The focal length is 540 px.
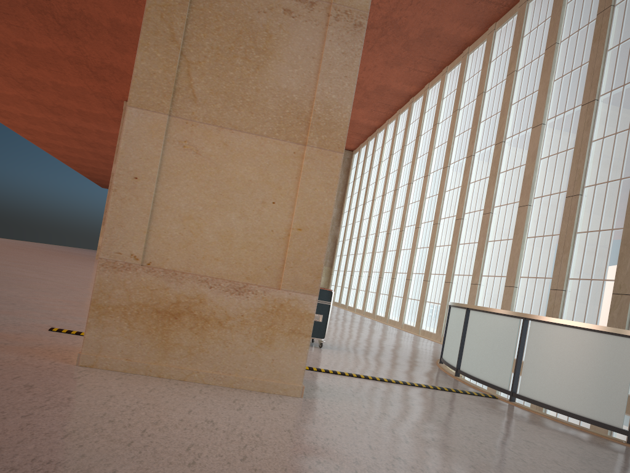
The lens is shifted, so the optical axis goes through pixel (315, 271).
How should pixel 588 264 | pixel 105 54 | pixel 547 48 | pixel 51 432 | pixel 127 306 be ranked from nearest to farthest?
pixel 51 432
pixel 127 306
pixel 588 264
pixel 547 48
pixel 105 54

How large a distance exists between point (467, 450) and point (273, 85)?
17.8 ft

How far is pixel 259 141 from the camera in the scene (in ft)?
25.0

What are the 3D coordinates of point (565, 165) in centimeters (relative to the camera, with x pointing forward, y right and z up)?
(2106, 970, 411)

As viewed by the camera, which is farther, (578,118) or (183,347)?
(578,118)

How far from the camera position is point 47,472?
12.5 ft

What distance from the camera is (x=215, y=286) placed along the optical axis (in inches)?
296

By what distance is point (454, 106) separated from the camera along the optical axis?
33.5 meters

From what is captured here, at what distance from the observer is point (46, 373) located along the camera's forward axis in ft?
21.4

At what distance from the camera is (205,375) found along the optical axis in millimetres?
7466

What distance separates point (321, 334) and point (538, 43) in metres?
19.1

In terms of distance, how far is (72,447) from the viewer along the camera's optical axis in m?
4.34

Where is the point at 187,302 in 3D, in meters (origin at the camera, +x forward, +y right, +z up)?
(7.45, -1.74, -0.41)

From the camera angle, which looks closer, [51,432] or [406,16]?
[51,432]

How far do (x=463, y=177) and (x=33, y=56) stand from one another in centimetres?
4135

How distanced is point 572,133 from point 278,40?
1708 cm

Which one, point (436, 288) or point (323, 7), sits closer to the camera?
point (323, 7)

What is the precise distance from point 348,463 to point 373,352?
10162 millimetres

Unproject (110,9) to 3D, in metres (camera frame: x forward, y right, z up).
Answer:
(36.72, -13.80, 17.70)

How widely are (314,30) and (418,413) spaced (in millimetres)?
5736

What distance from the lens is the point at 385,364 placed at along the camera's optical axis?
1302 cm

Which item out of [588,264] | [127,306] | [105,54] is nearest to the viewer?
[127,306]

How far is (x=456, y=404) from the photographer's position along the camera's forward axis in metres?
9.33
